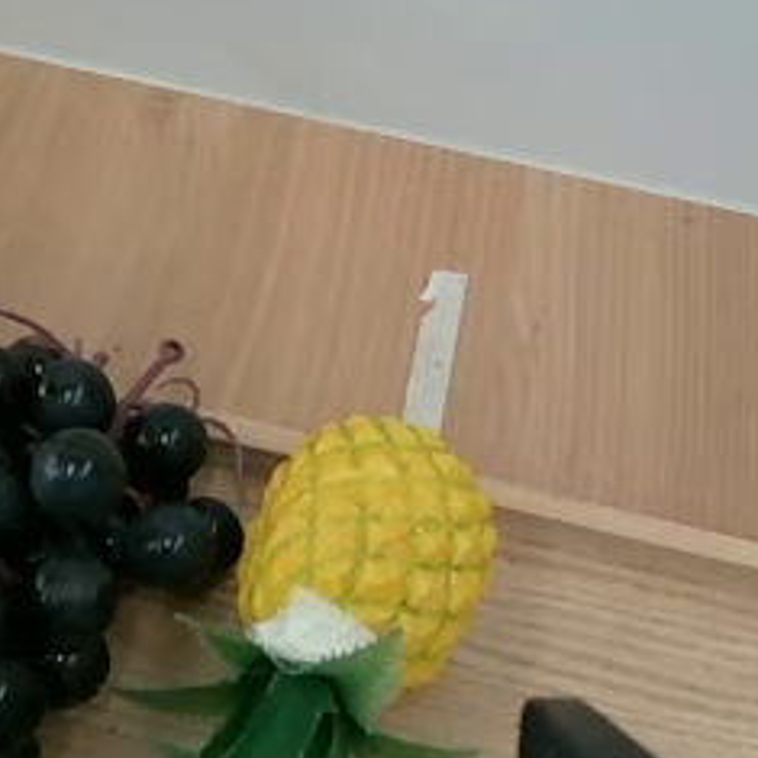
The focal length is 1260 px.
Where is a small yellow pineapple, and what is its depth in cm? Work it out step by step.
Position in the image: (369, 543)
Opposite edges: (263, 495), (484, 586)
Apparent size = √((484 - 263)² + (586 - 495)²) = 239 px
True size ≈ 5.4 cm
Distance from the camera = focal length × true size / apparent size = 1260 × 5.4 / 239 = 28.5 cm
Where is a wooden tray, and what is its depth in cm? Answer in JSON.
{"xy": [691, 662], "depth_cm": 32.5}
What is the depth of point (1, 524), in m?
0.27
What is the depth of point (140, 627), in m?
0.32
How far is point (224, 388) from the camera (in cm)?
37.4
